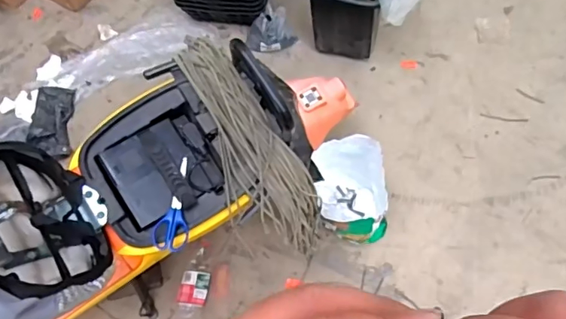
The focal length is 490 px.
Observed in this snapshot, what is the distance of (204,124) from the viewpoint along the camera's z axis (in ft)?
2.976

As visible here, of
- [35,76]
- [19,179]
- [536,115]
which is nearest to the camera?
[19,179]

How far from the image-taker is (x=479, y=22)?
1707 mm

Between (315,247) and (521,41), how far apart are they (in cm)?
102.4

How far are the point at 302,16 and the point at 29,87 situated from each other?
0.993m

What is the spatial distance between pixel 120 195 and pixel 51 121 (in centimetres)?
92.1

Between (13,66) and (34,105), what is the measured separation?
0.802 feet

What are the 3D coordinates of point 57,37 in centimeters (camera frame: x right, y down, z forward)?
(-84.5, -45.8, 182.1)

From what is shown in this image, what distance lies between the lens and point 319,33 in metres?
1.606

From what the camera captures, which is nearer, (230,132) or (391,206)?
(230,132)

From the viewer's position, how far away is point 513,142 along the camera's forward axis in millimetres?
1511

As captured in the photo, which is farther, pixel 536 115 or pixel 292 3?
pixel 292 3

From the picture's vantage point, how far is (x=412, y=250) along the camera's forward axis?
138.4cm

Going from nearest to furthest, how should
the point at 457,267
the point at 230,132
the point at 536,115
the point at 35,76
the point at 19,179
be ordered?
the point at 19,179, the point at 230,132, the point at 457,267, the point at 536,115, the point at 35,76

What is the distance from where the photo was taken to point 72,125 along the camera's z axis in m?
1.647

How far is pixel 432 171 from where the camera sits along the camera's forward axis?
4.882 feet

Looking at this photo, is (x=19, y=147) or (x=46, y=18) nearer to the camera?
(x=19, y=147)

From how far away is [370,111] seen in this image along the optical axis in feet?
5.170

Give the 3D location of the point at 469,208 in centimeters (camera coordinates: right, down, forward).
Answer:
(54.8, 14.3, 143.0)

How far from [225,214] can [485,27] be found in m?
1.281

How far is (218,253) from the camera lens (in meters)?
1.414

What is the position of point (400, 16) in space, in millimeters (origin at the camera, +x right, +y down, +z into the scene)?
(341, -415, 1407)

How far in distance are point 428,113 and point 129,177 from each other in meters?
1.038
